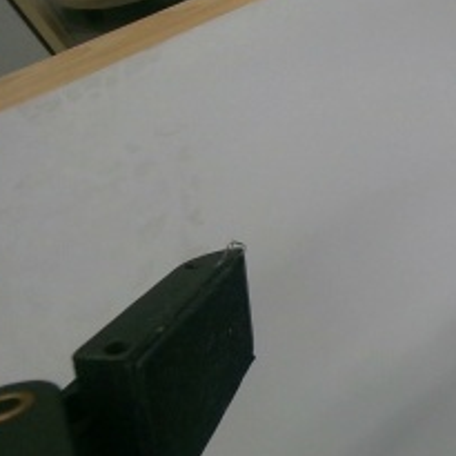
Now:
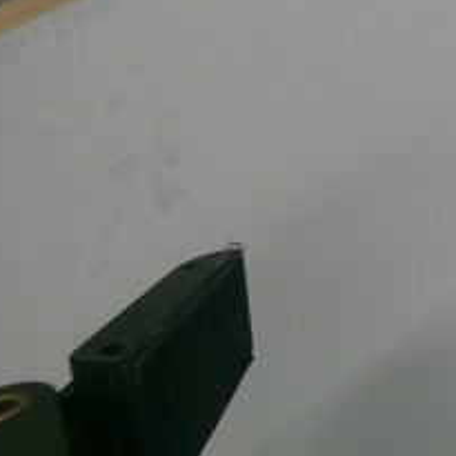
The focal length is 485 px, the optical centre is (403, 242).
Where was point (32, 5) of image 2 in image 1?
[63, 67]
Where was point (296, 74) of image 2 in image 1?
[311, 144]
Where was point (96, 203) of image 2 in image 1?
[130, 256]
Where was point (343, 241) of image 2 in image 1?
[355, 296]
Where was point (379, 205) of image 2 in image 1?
[386, 265]
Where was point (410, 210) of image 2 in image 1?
[413, 270]
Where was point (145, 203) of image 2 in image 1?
[175, 258]
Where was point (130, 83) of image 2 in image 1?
[159, 146]
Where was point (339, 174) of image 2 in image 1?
[350, 236]
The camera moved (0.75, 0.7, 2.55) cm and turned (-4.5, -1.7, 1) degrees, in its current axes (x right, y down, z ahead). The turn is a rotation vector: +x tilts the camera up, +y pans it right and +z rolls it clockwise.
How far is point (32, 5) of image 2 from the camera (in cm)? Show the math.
Same point in image 1: (63, 67)
Lens distortion: small
With the camera's turn undone = (63, 67) rotated by (4.5, 1.7, -1) degrees = (71, 33)
Shift in x = 71 - 32 = 39 px
Pixels from centre = 71 - 403 = -332 px
Depth = (focal length * move right - pixels from centre * move ahead) / shift = (485 * 0.75 - (-332) * 2.55) / 39 = (363.75 - (-846.6)) / 39 = 1210.35 / 39 = 31.0 cm
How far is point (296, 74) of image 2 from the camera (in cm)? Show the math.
Same point in image 1: (311, 144)
Lens distortion: small
With the camera's turn undone = (311, 144) rotated by (4.5, 1.7, -1) degrees = (322, 106)
Shift in y = 106 - 74 = 32 px
Pixels from centre = 106 - 242 = -136 px
Depth = (focal length * move down - pixels from centre * move ahead) / shift = (485 * 0.7 - (-136) * 2.55) / 32 = (339.5 - (-346.8)) / 32 = 686.3 / 32 = 21.4 cm
